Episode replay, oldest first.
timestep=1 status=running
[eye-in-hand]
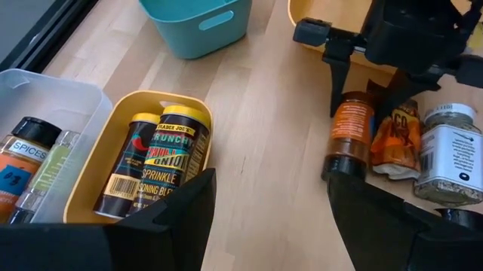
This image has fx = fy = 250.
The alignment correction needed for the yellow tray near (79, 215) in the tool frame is 0.156 metres left and 0.082 metres down.
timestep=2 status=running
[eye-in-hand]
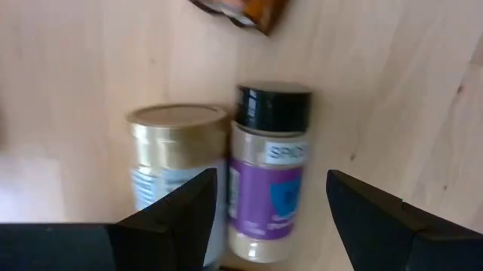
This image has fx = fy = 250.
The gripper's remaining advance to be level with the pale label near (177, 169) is 0.021 metres.
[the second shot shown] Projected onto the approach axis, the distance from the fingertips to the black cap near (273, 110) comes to 0.029 metres.
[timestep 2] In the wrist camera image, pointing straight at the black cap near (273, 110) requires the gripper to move up.
